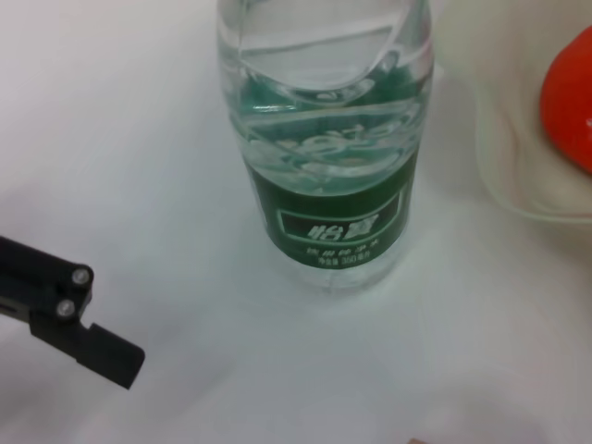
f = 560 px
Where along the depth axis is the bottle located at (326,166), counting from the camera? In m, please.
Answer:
It's roughly 0.155 meters from the lens.
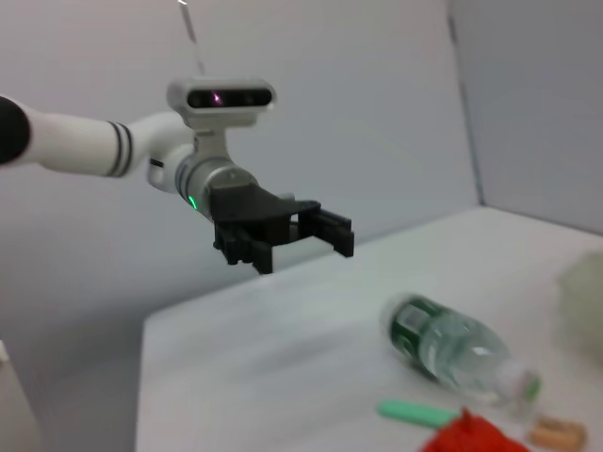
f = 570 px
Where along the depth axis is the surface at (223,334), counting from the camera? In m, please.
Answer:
It's roughly 0.745 meters from the lens.
